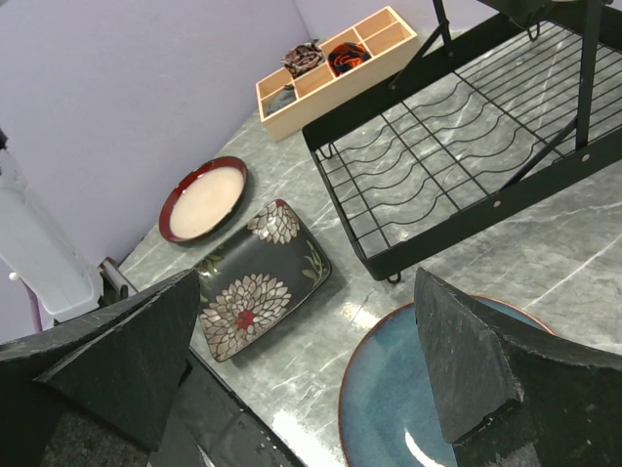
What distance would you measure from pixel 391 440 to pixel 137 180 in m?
0.68

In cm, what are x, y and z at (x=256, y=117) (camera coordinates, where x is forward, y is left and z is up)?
(84.3, 12.0, 25.4)

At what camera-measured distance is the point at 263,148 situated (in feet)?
2.48

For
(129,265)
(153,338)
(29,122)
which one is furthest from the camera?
(129,265)

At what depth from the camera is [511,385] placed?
0.233 feet

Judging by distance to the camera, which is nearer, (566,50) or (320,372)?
(320,372)

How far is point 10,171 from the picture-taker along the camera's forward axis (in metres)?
0.37

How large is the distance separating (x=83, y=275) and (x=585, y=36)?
0.54 metres

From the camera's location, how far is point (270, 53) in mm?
904

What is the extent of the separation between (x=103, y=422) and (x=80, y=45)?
2.484 ft

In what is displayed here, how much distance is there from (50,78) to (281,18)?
20.11 inches

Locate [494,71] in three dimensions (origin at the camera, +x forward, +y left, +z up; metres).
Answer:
(0.577, -0.281, 0.248)

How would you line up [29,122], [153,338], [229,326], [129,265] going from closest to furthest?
[153,338]
[229,326]
[29,122]
[129,265]

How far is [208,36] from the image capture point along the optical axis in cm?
79.3

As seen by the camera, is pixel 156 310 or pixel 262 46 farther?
pixel 262 46

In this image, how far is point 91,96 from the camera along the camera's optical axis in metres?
0.69

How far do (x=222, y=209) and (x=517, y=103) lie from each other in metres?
0.49

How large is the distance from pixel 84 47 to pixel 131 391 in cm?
74.8

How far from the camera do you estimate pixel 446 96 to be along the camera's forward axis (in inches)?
23.23

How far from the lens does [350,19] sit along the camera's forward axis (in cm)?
84.5

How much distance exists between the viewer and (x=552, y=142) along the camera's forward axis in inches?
14.05

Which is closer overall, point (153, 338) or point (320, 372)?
point (153, 338)

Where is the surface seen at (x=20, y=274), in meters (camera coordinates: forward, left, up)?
(0.410, 0.308, -0.043)
